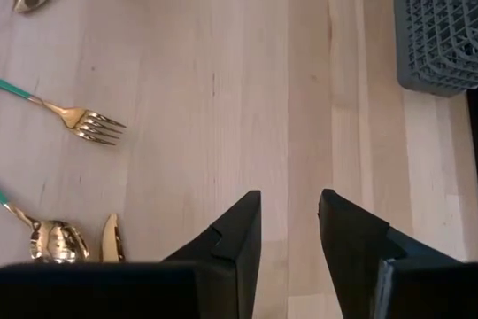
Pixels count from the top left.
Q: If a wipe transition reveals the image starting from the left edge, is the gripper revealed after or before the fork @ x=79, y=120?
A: after
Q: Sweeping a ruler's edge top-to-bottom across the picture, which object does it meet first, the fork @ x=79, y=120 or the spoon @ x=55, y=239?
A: the fork
